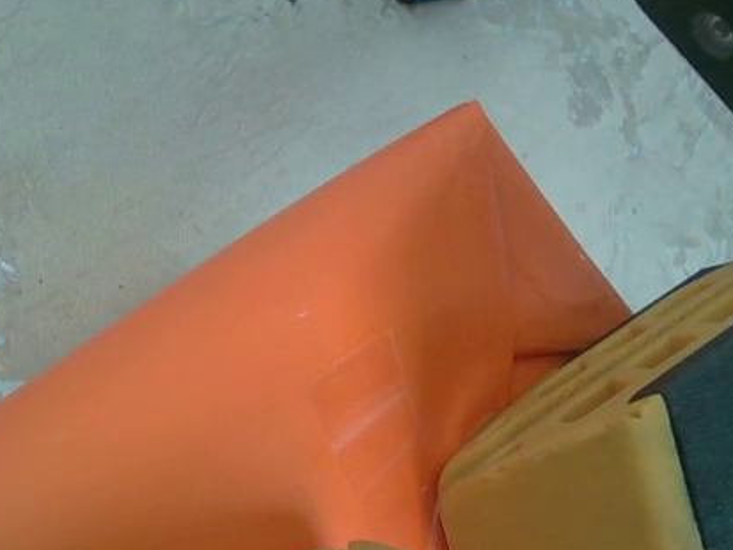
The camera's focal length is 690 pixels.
Need the closer of the spot at pixel (542, 352) and the spot at pixel (471, 6) to the camera.
spot at pixel (542, 352)
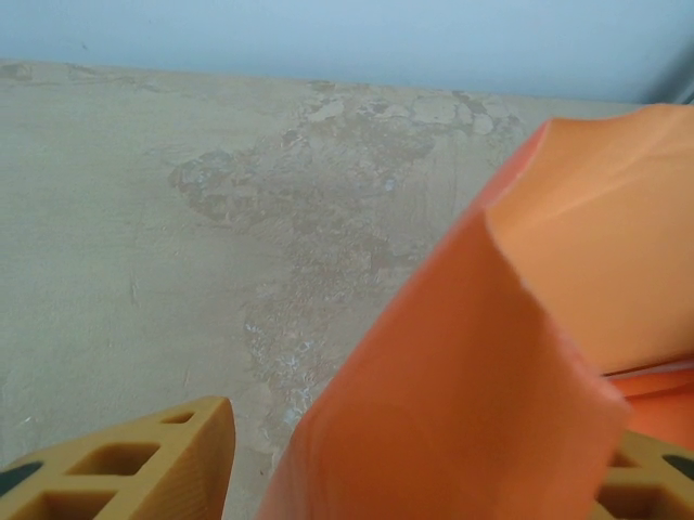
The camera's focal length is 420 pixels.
Need the closer of the spot at pixel (468, 111) and the spot at pixel (52, 29) to the camera.
spot at pixel (52, 29)
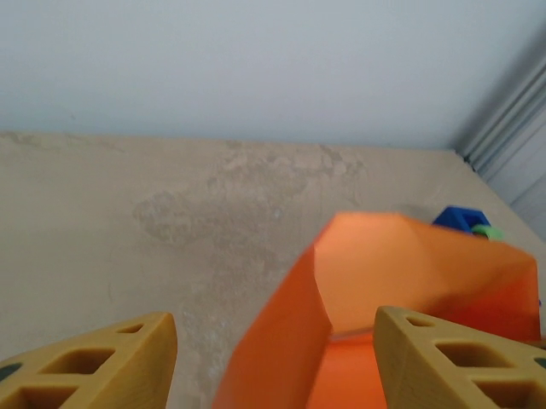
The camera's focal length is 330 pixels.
Need the closer of the spot at pixel (423, 239) and the spot at pixel (243, 233) to the camera.
spot at pixel (423, 239)
